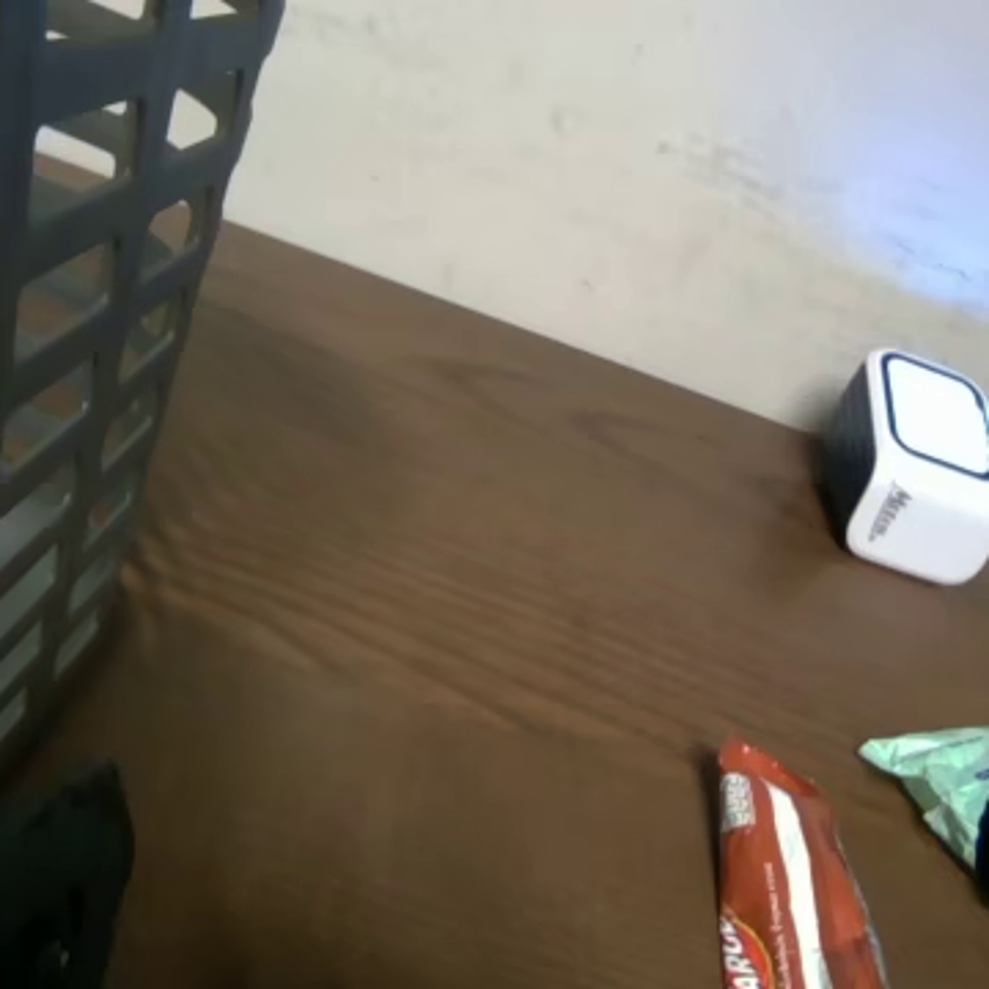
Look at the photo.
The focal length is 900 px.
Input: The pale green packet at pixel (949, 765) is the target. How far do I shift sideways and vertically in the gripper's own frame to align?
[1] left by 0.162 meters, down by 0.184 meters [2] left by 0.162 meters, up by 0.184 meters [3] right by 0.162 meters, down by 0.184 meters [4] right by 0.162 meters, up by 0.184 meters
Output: [3] right by 0.162 meters, down by 0.184 meters
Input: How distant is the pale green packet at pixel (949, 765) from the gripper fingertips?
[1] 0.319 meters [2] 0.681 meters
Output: [1] 0.319 meters
